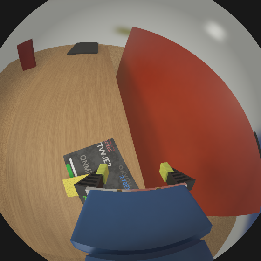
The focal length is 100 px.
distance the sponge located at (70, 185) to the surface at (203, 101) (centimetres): 60.7
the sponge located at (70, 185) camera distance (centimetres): 23.2
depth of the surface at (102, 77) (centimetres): 57.1
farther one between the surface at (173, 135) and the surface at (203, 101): surface at (173, 135)
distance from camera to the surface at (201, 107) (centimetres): 33.8
